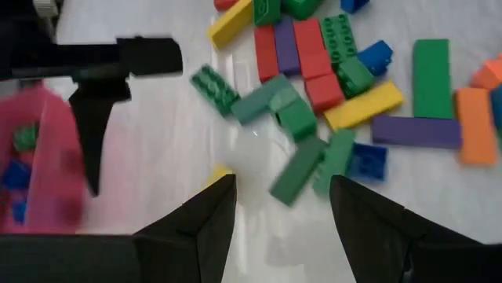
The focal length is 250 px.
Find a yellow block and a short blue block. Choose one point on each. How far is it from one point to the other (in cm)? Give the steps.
Yellow block: pixel (380, 98), depth ≈ 25.5 cm
Short blue block: pixel (375, 56), depth ≈ 25.6 cm
Difference across the image ≈ 4.3 cm
Depth difference = 25.6 - 25.5 = 0.1 cm
Total distance = √(difference across the image² + depth difference²) = √(4.3² + 0.1²) = 4.3 cm
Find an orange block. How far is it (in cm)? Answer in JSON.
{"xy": [478, 150], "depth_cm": 22.2}
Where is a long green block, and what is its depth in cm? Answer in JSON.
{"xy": [433, 102], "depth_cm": 24.4}
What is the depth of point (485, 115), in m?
0.229
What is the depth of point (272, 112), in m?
0.268
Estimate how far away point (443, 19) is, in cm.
28.5
